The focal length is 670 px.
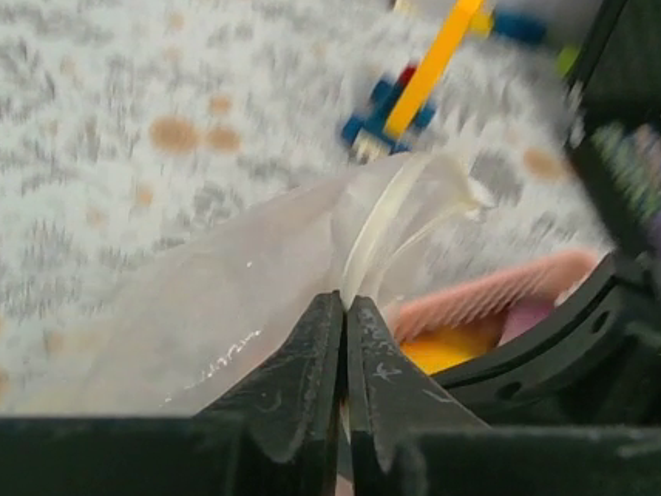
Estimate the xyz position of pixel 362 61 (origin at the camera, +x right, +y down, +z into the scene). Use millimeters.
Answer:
(32, -188, 662)

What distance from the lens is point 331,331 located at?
11.9cm

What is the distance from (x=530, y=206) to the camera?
24.65 inches

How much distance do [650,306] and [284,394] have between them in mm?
126

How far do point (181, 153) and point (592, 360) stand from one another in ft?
1.411

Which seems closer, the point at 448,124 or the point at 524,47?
the point at 448,124

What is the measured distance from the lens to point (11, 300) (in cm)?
44.3

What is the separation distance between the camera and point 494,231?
59.8cm

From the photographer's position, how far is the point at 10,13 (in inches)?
22.23

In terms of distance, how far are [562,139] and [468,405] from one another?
560mm

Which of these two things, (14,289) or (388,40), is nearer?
(14,289)

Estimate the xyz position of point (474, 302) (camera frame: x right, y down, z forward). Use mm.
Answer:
(103, 38, 470)

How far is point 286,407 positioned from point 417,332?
1.261 ft

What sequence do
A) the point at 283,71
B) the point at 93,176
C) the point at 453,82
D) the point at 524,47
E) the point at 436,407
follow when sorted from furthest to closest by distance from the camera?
the point at 524,47
the point at 453,82
the point at 283,71
the point at 93,176
the point at 436,407

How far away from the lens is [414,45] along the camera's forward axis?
700 mm

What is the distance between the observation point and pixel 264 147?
1.870 ft

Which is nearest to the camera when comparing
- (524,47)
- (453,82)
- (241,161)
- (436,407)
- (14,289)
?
(436,407)

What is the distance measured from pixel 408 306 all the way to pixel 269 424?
359 mm

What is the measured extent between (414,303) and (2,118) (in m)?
0.343

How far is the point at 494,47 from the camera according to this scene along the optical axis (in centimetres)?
73.9

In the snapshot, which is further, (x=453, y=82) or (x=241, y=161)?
(x=453, y=82)

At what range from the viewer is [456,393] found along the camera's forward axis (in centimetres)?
20.5

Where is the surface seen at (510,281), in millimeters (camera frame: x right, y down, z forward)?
(130, 24, 475)
